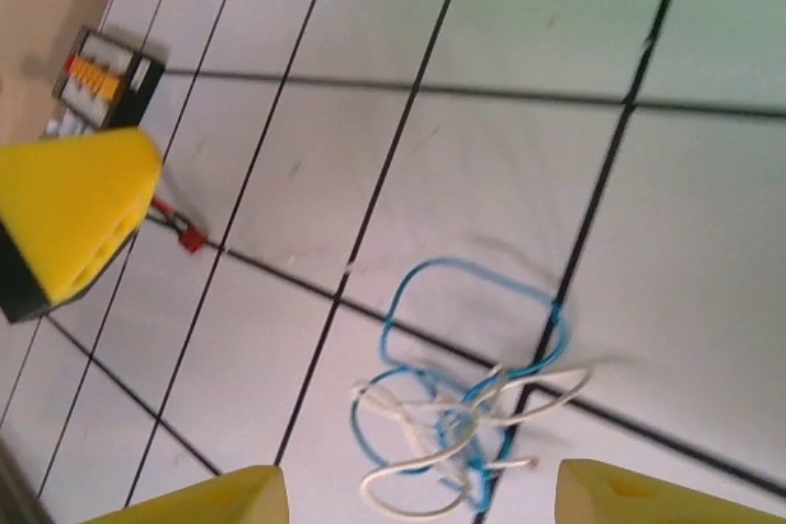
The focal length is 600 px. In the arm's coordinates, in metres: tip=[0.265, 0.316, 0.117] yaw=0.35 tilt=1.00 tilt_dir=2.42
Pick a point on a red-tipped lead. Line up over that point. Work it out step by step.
Red-tipped lead: at (187, 230)
Going straight down, the gripper lands at: (639, 496)
Offset right in the picture ≈ -0.226 m
Offset up in the picture ≈ 0.147 m
Picture right, in the arm's axes = (cos(yaw), sin(yaw)) = (cos(0.35), sin(0.35)) = (0.939, 0.343)
Picture up, in the arm's axes = (-sin(yaw), cos(yaw)) = (-0.343, 0.939)
Move = offset right × picture right + offset up × picture up = -0.226 × (0.939, 0.343) + 0.147 × (-0.343, 0.939) = (-0.263, 0.061) m
Goal = tip + move = (0.265, 0.316) + (-0.263, 0.061) = (0.002, 0.377) m
Length of the move = √((-0.263)² + 0.061²) = 0.270 m
Lined up before the move (within 0.02 m)? 0.270 ≥ 0.02, so no
